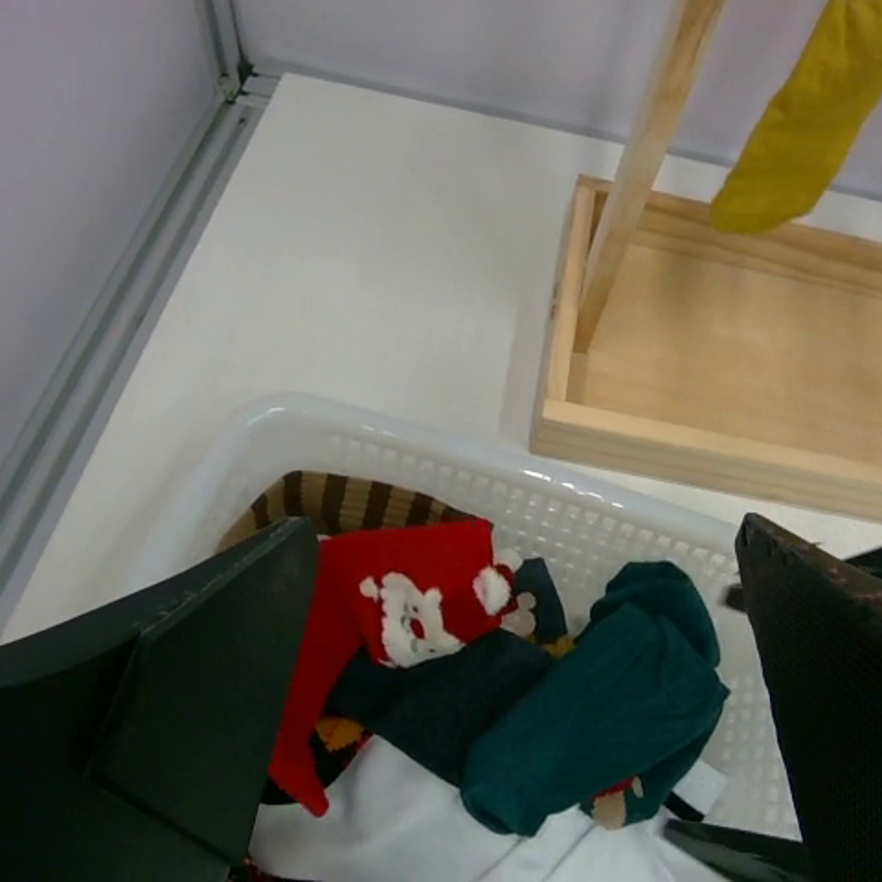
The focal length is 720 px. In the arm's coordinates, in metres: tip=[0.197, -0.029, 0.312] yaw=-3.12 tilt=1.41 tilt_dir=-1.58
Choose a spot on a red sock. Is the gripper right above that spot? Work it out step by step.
Red sock: pixel (405, 588)
Spot straight below the gripper: (449, 726)
Error right in the image ≈ -0.026 m
Error up in the image ≈ 0.060 m
Image right, in the arm's axes = (cos(yaw), sin(yaw)) = (cos(-3.12), sin(-3.12)) = (-1.000, -0.022)
Image up, in the arm's axes = (-sin(yaw), cos(yaw)) = (0.022, -1.000)
Move = error right × image right + error up × image up = -0.026 × (-1.000, -0.022) + 0.060 × (0.022, -1.000) = (0.027, -0.059) m
Target = tip + move = (0.197, -0.029) + (0.027, -0.059) = (0.224, -0.088) m
Distance to move = √(0.027² + (-0.059)²) = 0.065 m
Lined up (within 0.02 m)? 0.065 ≥ 0.02, so no
